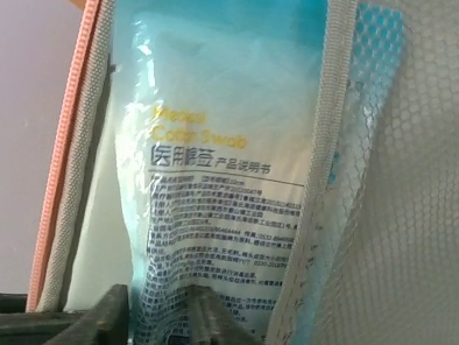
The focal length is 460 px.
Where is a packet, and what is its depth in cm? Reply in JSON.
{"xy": [218, 37], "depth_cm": 13.6}
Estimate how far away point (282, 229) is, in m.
0.15
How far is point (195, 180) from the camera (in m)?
0.14
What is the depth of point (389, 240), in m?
0.17
